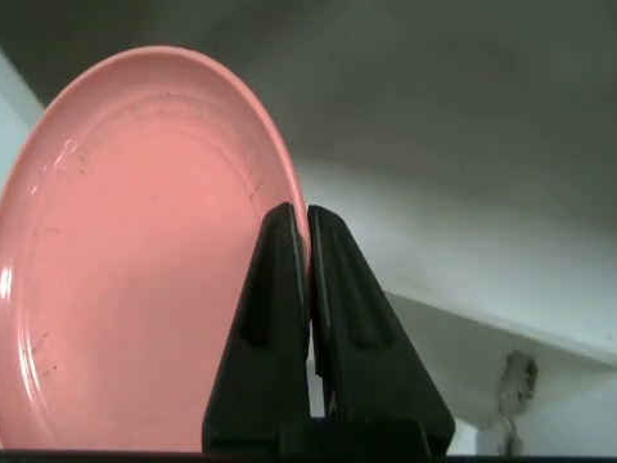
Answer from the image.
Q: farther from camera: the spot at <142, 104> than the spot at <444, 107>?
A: No.
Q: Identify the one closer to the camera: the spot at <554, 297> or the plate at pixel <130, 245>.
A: Between the spot at <554, 297> and the plate at pixel <130, 245>, the one more in the foreground is the plate at pixel <130, 245>.
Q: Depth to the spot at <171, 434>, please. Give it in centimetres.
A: From the lens, the spot at <171, 434> is about 15.4 cm away.
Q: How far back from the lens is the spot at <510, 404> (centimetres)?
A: In this image, the depth of the spot at <510, 404> is roughly 39.7 cm.
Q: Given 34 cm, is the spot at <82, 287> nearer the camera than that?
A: Yes.
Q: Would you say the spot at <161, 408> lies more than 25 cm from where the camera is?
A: No.
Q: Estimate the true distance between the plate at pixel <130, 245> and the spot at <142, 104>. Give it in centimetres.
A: The real-world distance between the plate at pixel <130, 245> and the spot at <142, 104> is approximately 6.1 cm.
